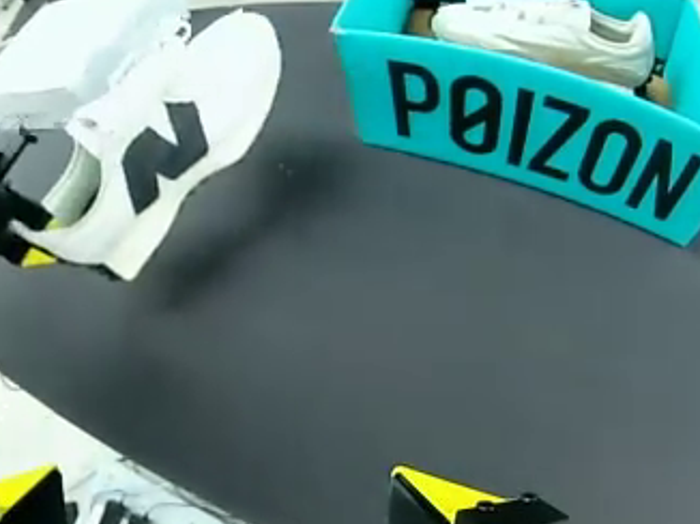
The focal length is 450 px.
### Please tell me the depth of the surface at (x=411, y=241) as seen from the camera. In centimeters, please. Just the number.
45.2

### Please tell me the depth of the shoebox at (x=548, y=134) as seen from the camera. In centimeters, please. Just the number.
38.5

### Please tell me the depth of the shoe at (x=149, y=112) as seen from the camera. In centimeters, please. Just the number.
32.7

### Please tell me the depth of the surface at (x=243, y=415) as seen from the camera. In centimeters, please. Just the number.
39.5

### Please tell me the depth of the surface at (x=329, y=181) as seen from the camera. In centimeters, please. Just the number.
49.6

### Please tell me the depth of the surface at (x=537, y=460) as seen from the camera. In centimeters, please. Just the number.
34.8

### Estimate how far from the lens the surface at (x=462, y=245) is. In centimeters, please. Just the number.
44.3

### Find the real distance, not the image one, between the shoe at (x=149, y=112) and the surface at (x=243, y=415). In centimeters, please. Just the number.
28.1

